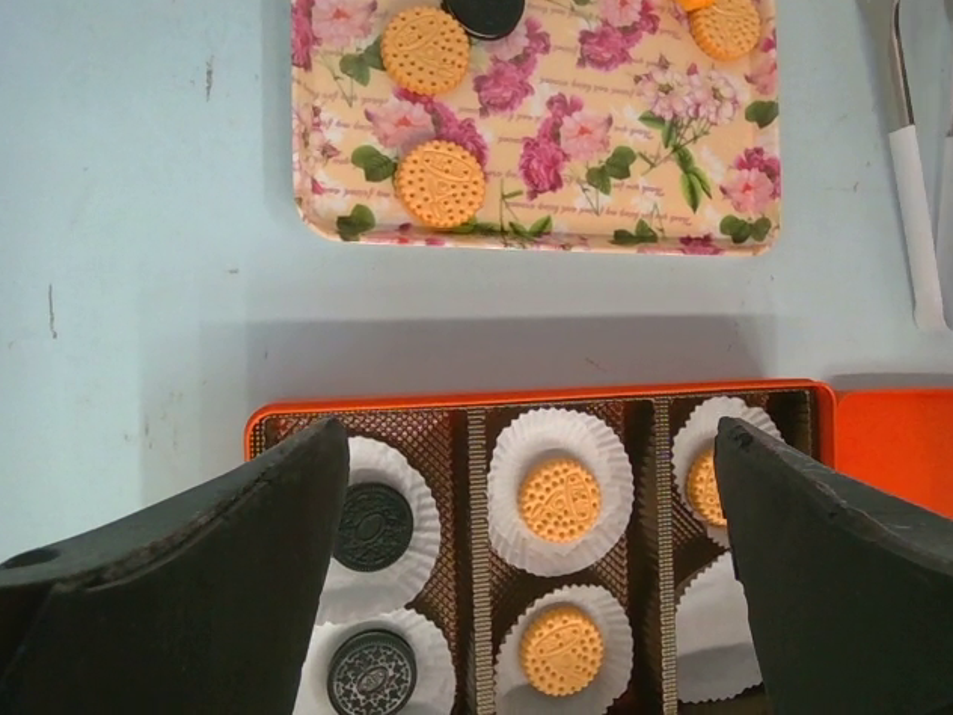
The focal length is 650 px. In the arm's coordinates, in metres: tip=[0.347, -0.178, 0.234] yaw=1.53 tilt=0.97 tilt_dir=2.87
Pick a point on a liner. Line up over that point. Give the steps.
Liner: pixel (362, 593)
Where the gripper would land: (427, 409)
Gap right in the picture ≈ -0.028 m
Gap up in the picture ≈ -0.097 m
Picture right, in the arm's axes = (cos(yaw), sin(yaw)) = (cos(1.53), sin(1.53)) = (0.041, 0.999)
Picture up, in the arm's axes = (-sin(yaw), cos(yaw)) = (-0.999, 0.041)
Move = gap right × picture right + gap up × picture up = -0.028 × (0.041, 0.999) + (-0.097) × (-0.999, 0.041) = (0.096, -0.032) m
Target = tip + move = (0.347, -0.178) + (0.096, -0.032) = (0.443, -0.210) m
Distance to move = √(0.096² + (-0.032)²) = 0.101 m
Lined up before moving (within 0.02 m)? 0.101 ≥ 0.02, so no
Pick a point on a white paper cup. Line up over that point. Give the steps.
White paper cup: pixel (554, 432)
Where the gripper would land: (427, 409)
Gap right in the picture ≈ 0.077 m
Gap up in the picture ≈ -0.016 m
Picture right, in the arm's axes = (cos(yaw), sin(yaw)) = (cos(1.53), sin(1.53)) = (0.041, 0.999)
Picture up, in the arm's axes = (-sin(yaw), cos(yaw)) = (-0.999, 0.041)
Move = gap right × picture right + gap up × picture up = 0.077 × (0.041, 0.999) + (-0.016) × (-0.999, 0.041) = (0.019, 0.076) m
Target = tip + move = (0.347, -0.178) + (0.019, 0.076) = (0.366, -0.102) m
Distance to move = √(0.019² + 0.076²) = 0.078 m
Lined up before moving (within 0.02 m)? 0.078 ≥ 0.02, so no
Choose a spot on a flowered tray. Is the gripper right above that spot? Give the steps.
Flowered tray: pixel (615, 127)
Where the gripper would land: (427, 409)
Gap right in the picture ≈ 0.121 m
Gap up in the picture ≈ 0.169 m
Picture right, in the arm's axes = (cos(yaw), sin(yaw)) = (cos(1.53), sin(1.53)) = (0.041, 0.999)
Picture up, in the arm's axes = (-sin(yaw), cos(yaw)) = (-0.999, 0.041)
Move = gap right × picture right + gap up × picture up = 0.121 × (0.041, 0.999) + 0.169 × (-0.999, 0.041) = (-0.164, 0.128) m
Target = tip + move = (0.347, -0.178) + (-0.164, 0.128) = (0.183, -0.050) m
Distance to move = √((-0.164)² + 0.128²) = 0.208 m
Lined up (within 0.02 m)? 0.208 ≥ 0.02, so no
